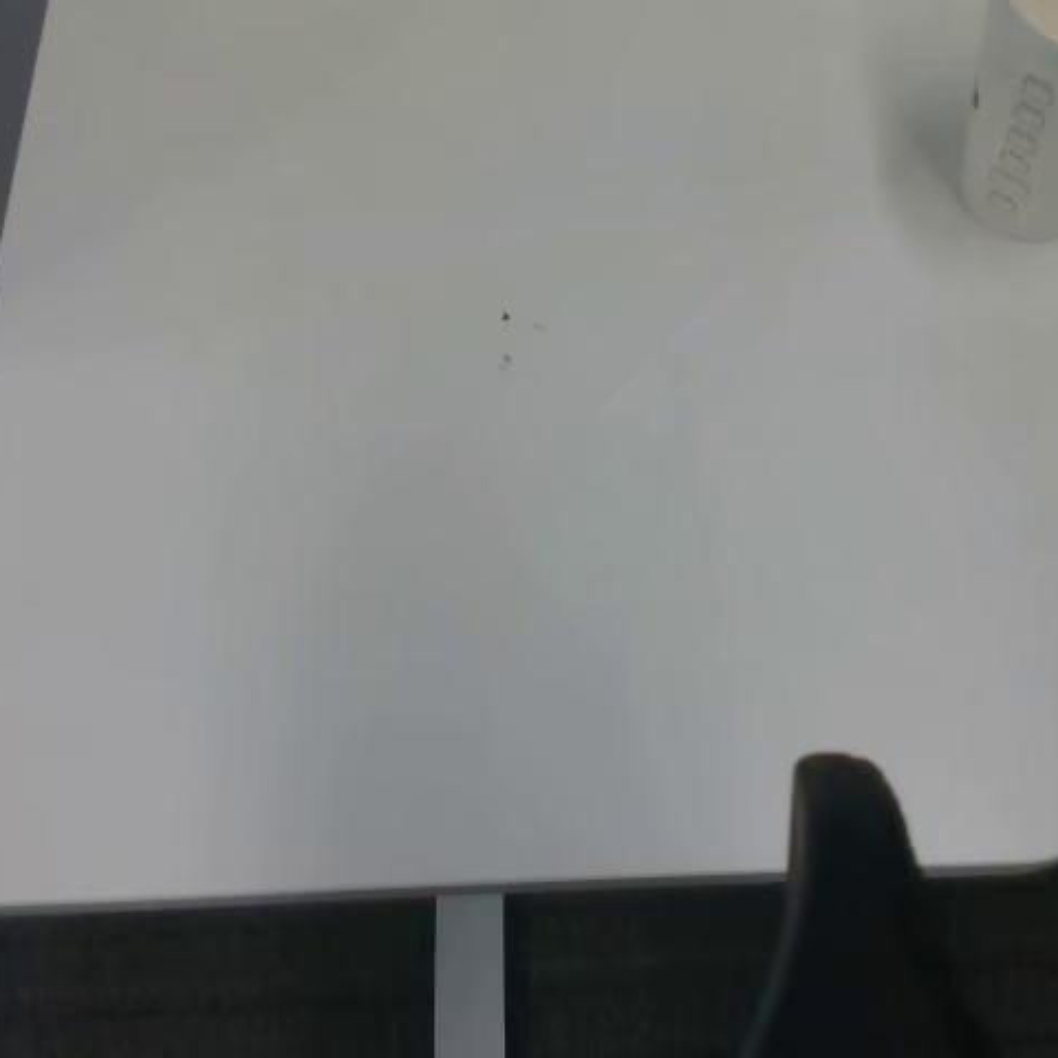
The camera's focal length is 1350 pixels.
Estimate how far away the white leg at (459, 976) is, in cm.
129.0
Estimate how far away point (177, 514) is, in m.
0.536
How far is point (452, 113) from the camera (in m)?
0.618
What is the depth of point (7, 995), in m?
1.323
